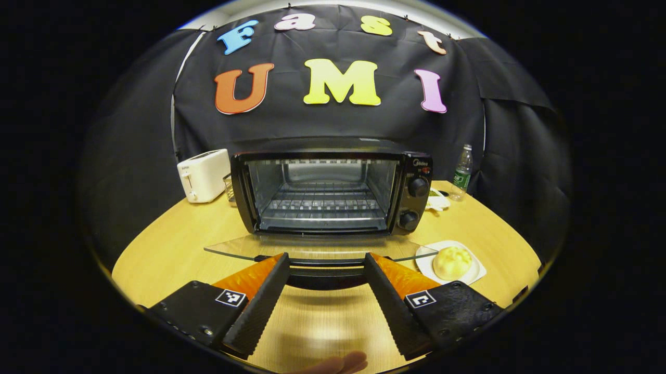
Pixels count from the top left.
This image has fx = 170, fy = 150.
What distance separates the bun at <451, 262> from the camera? Use mm.
Roughly 180 millimetres

What's the depth of the dark handle at <323, 275> in this frame? Use mm.
Roughly 131 millimetres

From the camera, how far is the white toaster at <204, 174>? Use mm.
Roughly 382 millimetres

How much farther away does point <260, 116> sit than point <302, 182>? Use mm.
Roughly 145 millimetres

Of the two, point <296, 148> and point <336, 114>, which is closest to the camera?
Point <296, 148>

Need to know the nearer one: point <245, 144> or point <398, 243>.
Point <398, 243>

